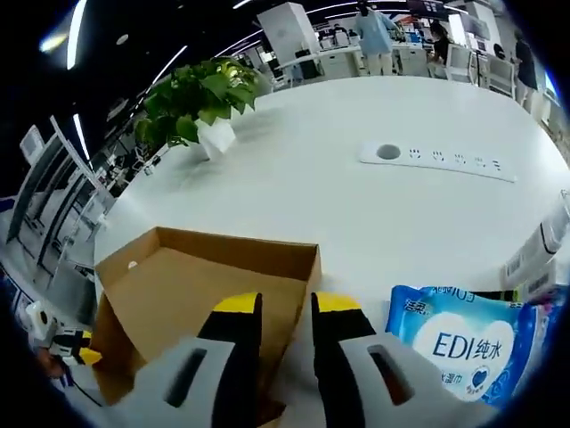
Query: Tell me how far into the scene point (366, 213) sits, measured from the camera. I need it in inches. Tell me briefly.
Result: Close to 8.5 in.
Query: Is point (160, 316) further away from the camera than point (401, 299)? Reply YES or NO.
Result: YES
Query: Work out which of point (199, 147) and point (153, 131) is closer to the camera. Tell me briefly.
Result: Going with point (153, 131).
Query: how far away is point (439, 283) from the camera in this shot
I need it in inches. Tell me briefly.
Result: 5.1 in, roughly.
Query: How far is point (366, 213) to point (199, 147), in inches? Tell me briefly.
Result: Straight line: 18.7 in.
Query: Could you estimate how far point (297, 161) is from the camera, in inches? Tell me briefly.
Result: It's about 13.3 in away.
